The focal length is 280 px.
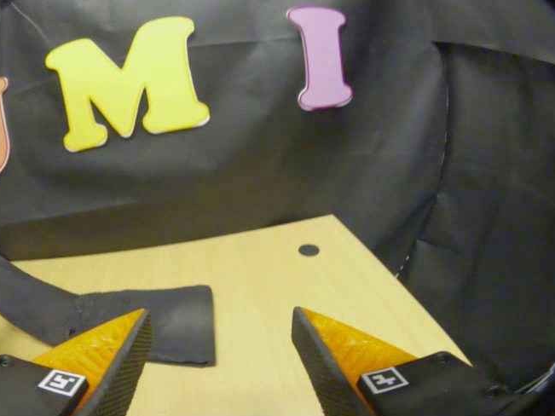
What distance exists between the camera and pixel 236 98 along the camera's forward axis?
56.2 cm

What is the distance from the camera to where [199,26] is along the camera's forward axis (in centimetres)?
46.2

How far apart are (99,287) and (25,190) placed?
1.170 feet

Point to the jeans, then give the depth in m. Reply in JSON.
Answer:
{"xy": [182, 325], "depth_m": 0.470}

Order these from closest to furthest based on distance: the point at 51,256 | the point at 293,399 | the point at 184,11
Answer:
1. the point at 293,399
2. the point at 184,11
3. the point at 51,256

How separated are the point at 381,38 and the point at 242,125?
51.9cm

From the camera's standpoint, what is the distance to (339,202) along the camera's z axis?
83.8 cm

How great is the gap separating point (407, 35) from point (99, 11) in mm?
847

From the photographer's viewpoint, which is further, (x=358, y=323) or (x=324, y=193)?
(x=324, y=193)

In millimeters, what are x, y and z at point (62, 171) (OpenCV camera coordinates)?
(-499, -98, 493)

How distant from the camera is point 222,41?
494 mm

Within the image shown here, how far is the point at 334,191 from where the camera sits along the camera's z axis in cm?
80.6

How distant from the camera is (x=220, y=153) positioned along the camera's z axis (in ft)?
1.970

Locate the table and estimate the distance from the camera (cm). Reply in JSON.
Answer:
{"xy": [271, 290], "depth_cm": 57.5}

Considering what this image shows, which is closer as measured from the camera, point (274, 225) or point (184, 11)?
point (184, 11)

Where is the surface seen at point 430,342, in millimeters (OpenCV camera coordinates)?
(315, 289, 411)

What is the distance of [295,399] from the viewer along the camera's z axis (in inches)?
12.92

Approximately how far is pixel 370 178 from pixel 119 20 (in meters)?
0.835

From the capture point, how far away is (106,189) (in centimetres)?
55.2
